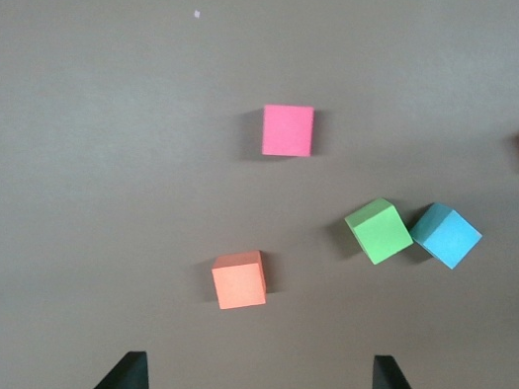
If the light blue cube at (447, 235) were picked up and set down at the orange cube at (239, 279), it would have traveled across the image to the left.
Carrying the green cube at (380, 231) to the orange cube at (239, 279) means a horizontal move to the left in the frame.
